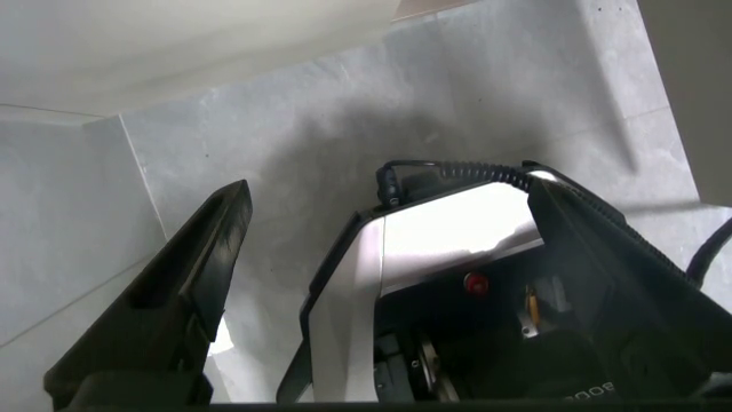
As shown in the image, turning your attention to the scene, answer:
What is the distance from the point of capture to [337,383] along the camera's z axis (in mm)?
458

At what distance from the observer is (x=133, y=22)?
28.2 cm

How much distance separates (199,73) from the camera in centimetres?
48.0

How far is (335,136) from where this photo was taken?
64.0 cm

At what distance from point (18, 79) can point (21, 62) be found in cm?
4.0

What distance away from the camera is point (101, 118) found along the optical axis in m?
0.539

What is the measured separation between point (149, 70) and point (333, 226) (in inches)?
14.52

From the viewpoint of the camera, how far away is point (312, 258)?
683 mm

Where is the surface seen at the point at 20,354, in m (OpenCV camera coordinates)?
(-0.315, 0.131, 0.338)

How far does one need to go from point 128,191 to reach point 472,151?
1.879 feet

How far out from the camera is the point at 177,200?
62.8 centimetres

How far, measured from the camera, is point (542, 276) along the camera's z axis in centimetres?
48.5

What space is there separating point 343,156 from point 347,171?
27 millimetres

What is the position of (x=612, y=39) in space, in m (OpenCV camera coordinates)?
(0.444, -0.308, 0.666)

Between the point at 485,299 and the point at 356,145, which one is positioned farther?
the point at 356,145

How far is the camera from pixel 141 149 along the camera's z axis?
0.602 meters

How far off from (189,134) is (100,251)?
0.226 meters

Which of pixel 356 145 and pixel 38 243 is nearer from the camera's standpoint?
pixel 38 243

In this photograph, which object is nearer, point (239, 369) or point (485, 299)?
point (485, 299)

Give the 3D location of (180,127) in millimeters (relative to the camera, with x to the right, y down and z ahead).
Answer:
(-300, -134, 603)

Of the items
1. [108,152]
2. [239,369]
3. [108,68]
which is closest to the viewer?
[108,68]

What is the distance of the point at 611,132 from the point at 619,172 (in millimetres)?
82

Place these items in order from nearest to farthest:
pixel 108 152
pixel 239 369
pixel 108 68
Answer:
pixel 108 68
pixel 108 152
pixel 239 369
